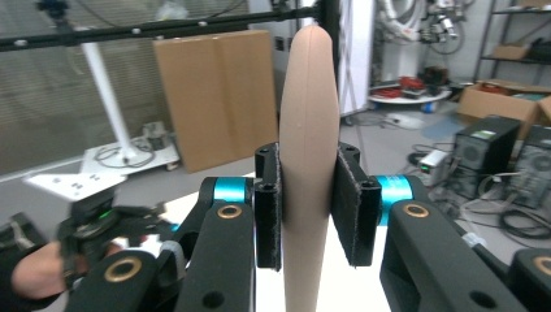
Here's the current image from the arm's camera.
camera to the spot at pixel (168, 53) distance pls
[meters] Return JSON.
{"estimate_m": 1.75}
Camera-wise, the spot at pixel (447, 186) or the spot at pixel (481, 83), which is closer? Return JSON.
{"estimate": "spot at pixel (447, 186)"}
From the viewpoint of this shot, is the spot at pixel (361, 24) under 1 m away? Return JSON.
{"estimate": false}
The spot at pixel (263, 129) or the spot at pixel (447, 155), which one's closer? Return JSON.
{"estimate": "spot at pixel (447, 155)"}
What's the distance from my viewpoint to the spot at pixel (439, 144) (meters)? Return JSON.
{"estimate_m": 2.19}
